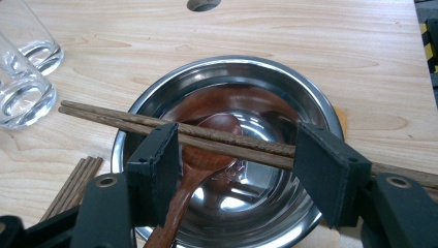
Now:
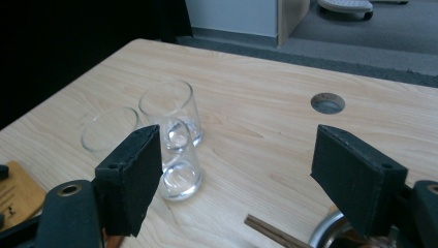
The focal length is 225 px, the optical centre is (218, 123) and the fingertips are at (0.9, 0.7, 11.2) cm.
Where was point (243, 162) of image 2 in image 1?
[105, 73]
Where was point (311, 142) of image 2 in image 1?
[181, 39]
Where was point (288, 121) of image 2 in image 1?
[160, 25]
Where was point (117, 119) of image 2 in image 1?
out of view
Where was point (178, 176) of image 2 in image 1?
[25, 100]
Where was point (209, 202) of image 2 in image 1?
[61, 119]
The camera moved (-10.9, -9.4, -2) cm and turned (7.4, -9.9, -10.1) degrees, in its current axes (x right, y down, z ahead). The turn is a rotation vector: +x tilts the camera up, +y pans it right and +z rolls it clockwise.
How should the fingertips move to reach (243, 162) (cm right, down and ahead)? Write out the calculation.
In image 1: (105, 73)
Lens distortion: small
With the camera's turn undone = (105, 73) rotated by (-7.4, 9.9, 10.1) degrees = (159, 91)
Parallax in x = 159 - 243 = -84 px
Pixels from centre = 159 - 218 = -59 px
Depth = (focal length * move right - pixels from centre * move ahead) / parallax = (225 * (-10.9) - (-59) * (-2)) / (-84) = (-2452.5 - 118) / (-84) = -2570.5 / (-84) = 30.6 cm
Right of the camera = (x - centre x) * depth / focal length = (243 - 218) * 30.6 / 225 = 3.4 cm
Down from the camera = (y - centre y) * depth / focal length = (162 - 123) * 30.6 / 225 = 5.3 cm
Offset = (right, down, depth) - fingertips = (3.4, 5.3, 30.6) - (0.9, 0.7, 11.2) = (2.5, 4.6, 19.4) cm
Between the fingers? no
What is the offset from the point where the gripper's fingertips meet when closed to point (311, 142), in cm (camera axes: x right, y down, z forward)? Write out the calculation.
In image 1: (181, 39)
Lens distortion: small
With the camera's turn undone = (181, 39) rotated by (-7.4, 9.9, 10.1) degrees = (233, 70)
Parallax in x = 233 - 311 = -78 px
Pixels from centre = 233 - 218 = 15 px
Depth = (focal length * move right - pixels from centre * move ahead) / parallax = (225 * (-10.9) - 15 * (-2)) / (-78) = (-2452.5 - (-30)) / (-78) = -2422.5 / (-78) = 31.1 cm
Right of the camera = (x - centre x) * depth / focal length = (311 - 218) * 31.1 / 225 = 12.9 cm
Down from the camera = (y - centre y) * depth / focal length = (142 - 123) * 31.1 / 225 = 2.6 cm
Offset = (right, down, depth) - fingertips = (12.9, 2.6, 31.1) - (0.9, 0.7, 11.2) = (12.0, 1.9, 19.9) cm
Between the fingers? no
